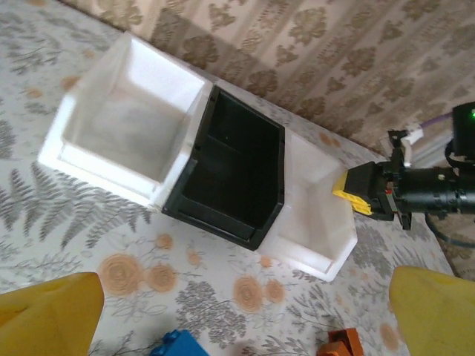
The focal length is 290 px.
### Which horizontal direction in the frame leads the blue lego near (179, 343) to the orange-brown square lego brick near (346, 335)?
right

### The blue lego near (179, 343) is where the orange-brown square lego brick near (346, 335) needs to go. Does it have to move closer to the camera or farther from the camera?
closer

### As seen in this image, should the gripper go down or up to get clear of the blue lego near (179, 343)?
up

